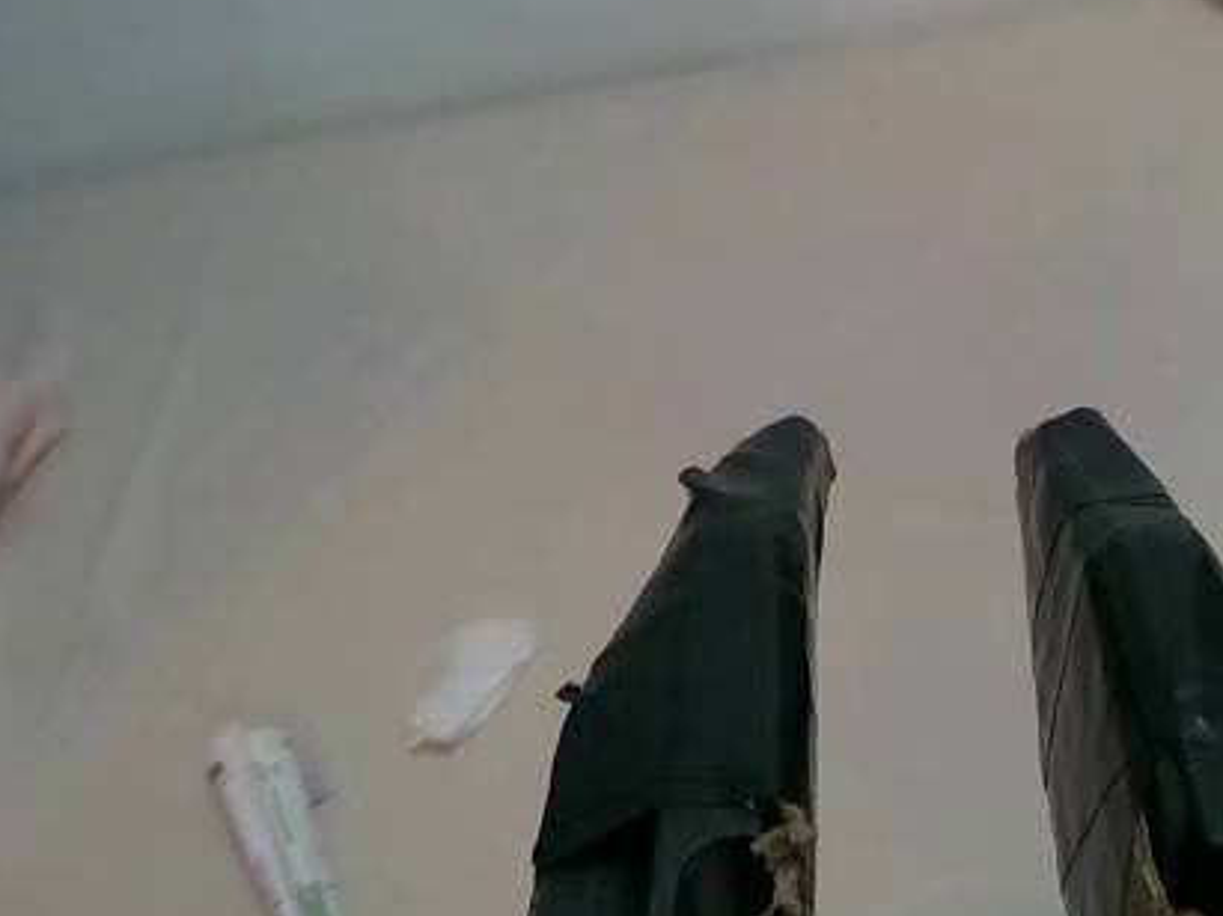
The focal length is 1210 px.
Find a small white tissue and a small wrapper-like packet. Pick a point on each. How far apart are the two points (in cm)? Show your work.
Small white tissue: pixel (489, 646), depth ≈ 57.7 cm
Small wrapper-like packet: pixel (257, 777), depth ≈ 52.4 cm
Difference in the image plane ≈ 9.8 cm
Depth difference = 57.7 − 52.4 = 5.3 cm
Total distance = √(difference in the image plane² + depth difference²) = √(9.8² + 5.3²) = 11.1 cm
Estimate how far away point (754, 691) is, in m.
0.067
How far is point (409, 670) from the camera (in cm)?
57.4
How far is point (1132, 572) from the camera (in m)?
0.076
